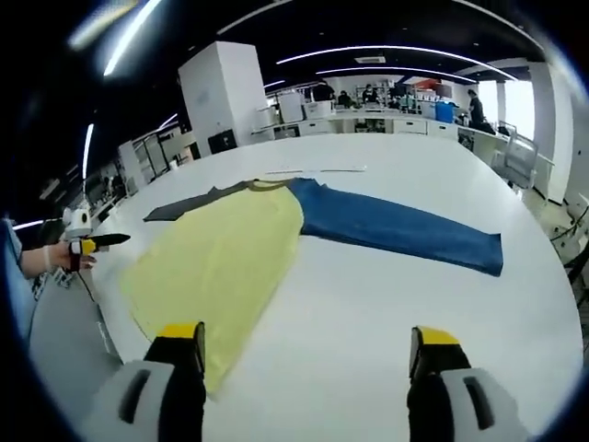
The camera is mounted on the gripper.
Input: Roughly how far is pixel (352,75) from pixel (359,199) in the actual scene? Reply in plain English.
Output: A straight line from pixel (352,75) to pixel (359,199) would be 613.0 centimetres long.
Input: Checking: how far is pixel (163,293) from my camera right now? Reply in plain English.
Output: The z-distance from the camera to pixel (163,293) is 22.5 centimetres.
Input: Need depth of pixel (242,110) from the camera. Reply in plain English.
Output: By my estimate, pixel (242,110) is 237.2 centimetres from the camera.
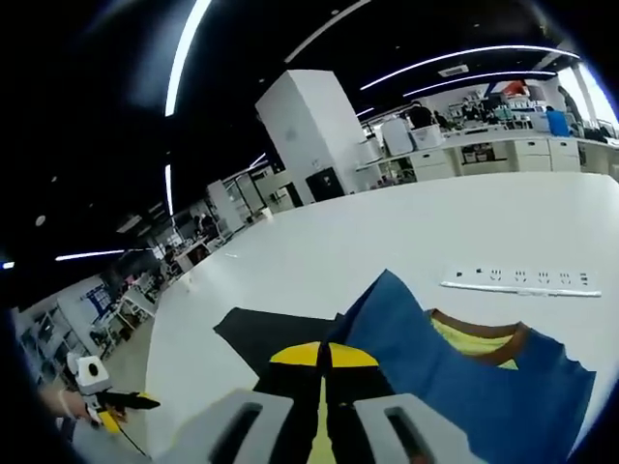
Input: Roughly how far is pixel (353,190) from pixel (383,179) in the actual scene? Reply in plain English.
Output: A straight line from pixel (353,190) to pixel (383,179) would be 50.1 centimetres long.
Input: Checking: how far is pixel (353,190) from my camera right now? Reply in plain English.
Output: The z-distance from the camera to pixel (353,190) is 258.6 centimetres.
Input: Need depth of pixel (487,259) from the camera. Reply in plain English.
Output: By my estimate, pixel (487,259) is 24.6 centimetres from the camera.
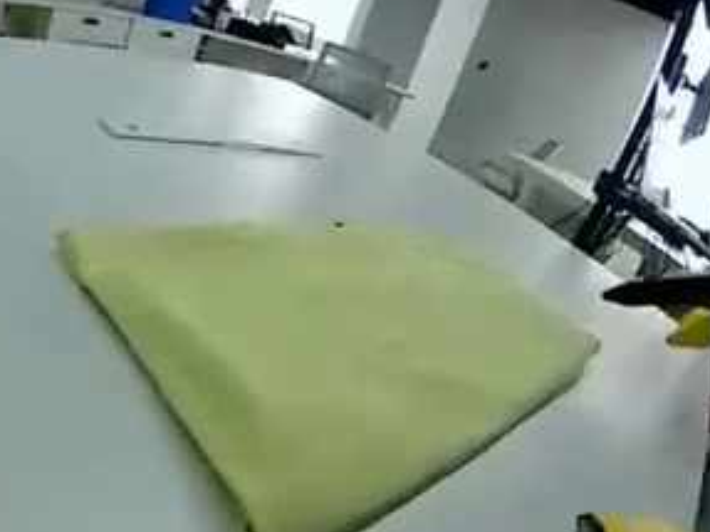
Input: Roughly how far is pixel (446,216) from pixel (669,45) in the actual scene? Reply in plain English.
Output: A straight line from pixel (446,216) to pixel (669,45) would be 80.1 centimetres long.
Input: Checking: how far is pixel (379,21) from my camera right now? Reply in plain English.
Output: The z-distance from the camera to pixel (379,21) is 430.5 centimetres.
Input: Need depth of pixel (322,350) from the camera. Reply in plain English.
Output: By my estimate, pixel (322,350) is 27.7 centimetres from the camera.
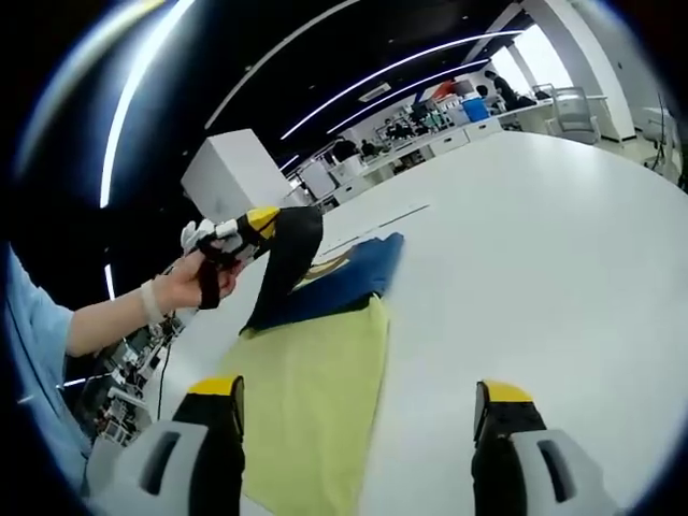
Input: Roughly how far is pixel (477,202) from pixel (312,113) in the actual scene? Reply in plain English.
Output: A straight line from pixel (477,202) to pixel (312,113) would be 503.6 centimetres long.
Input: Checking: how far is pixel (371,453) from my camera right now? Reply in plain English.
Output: The z-distance from the camera to pixel (371,453) is 11.6 centimetres.
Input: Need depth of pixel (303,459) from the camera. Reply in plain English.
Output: By my estimate, pixel (303,459) is 13.1 centimetres from the camera.
